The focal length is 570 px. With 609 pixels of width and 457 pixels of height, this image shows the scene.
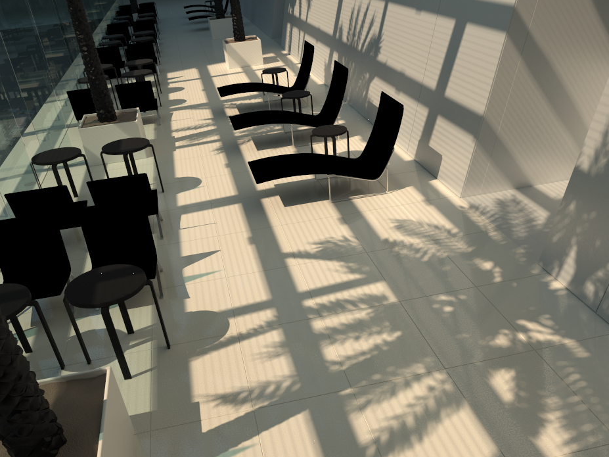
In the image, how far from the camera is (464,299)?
563cm

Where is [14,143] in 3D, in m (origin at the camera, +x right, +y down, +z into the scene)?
(-3.66, -1.04, 7.66)

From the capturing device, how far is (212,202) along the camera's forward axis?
8.52m

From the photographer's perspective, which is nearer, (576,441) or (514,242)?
(576,441)

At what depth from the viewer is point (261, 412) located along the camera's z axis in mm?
4387

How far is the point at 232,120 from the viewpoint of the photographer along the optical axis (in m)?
10.7

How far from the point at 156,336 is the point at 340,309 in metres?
1.83

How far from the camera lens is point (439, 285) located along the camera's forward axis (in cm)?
591

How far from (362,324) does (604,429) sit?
2.25 meters

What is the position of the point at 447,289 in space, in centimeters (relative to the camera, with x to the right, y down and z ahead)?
(146, 62, 582)

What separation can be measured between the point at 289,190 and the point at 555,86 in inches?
147

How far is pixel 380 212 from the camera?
7714mm

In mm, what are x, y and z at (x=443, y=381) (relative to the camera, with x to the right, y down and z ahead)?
(1138, 1238, 4534)

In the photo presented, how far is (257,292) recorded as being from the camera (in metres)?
6.09

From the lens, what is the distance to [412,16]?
9.87 m

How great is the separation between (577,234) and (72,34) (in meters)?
13.5

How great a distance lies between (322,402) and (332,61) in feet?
36.3

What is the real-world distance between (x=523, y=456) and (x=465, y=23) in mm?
6095

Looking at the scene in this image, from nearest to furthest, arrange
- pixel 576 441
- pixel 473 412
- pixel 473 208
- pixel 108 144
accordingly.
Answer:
pixel 576 441 → pixel 473 412 → pixel 473 208 → pixel 108 144

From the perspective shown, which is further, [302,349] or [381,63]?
[381,63]

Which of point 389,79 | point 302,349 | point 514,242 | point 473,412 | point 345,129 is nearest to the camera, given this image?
point 473,412

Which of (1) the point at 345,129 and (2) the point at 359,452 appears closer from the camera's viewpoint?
(2) the point at 359,452

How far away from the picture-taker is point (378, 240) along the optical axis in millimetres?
6955
